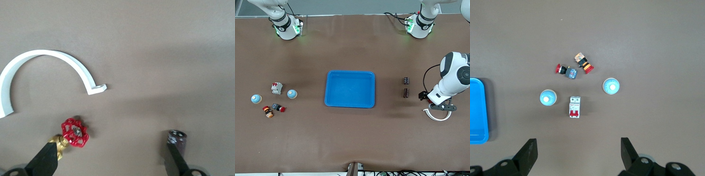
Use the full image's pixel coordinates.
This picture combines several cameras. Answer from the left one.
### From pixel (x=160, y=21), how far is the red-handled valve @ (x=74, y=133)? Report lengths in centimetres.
I'd say 22.4cm.

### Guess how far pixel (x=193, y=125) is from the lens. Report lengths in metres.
Close to 0.316m.

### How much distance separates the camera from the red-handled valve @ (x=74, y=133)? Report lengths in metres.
0.292m or so.

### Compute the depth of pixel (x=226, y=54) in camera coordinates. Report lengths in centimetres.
Roughly 28.9cm.

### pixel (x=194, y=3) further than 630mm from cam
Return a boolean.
false

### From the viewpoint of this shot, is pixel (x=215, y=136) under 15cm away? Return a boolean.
false

